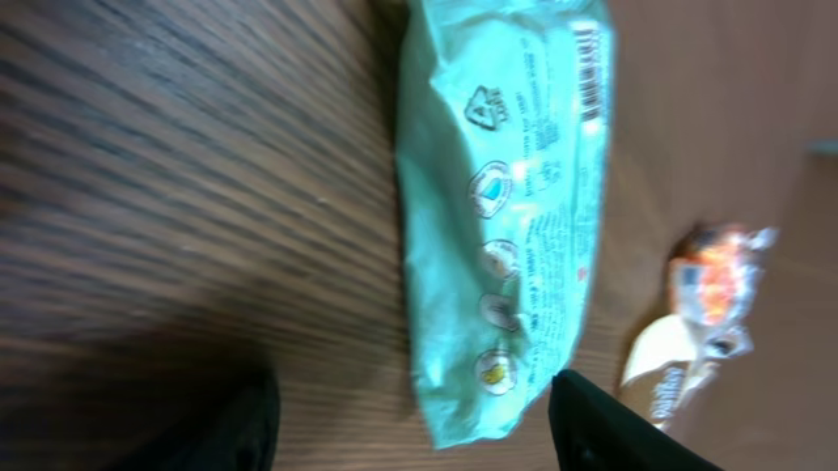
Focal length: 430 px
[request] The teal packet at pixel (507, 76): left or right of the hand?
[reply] right
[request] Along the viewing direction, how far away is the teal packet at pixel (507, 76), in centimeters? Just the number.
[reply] 9.0
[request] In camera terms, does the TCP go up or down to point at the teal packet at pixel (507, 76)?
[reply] up
